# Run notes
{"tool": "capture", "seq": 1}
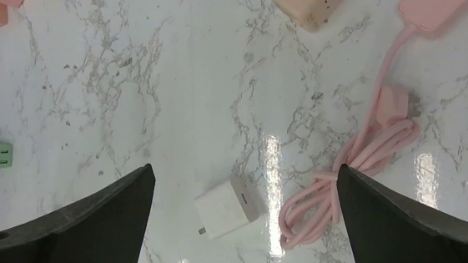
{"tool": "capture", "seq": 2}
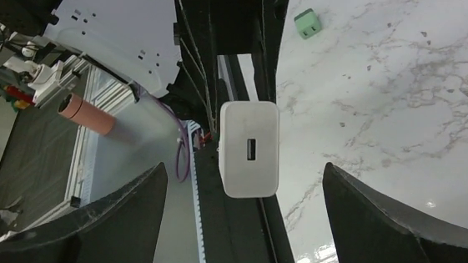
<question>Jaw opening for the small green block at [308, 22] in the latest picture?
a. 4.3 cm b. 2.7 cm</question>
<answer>a.</answer>
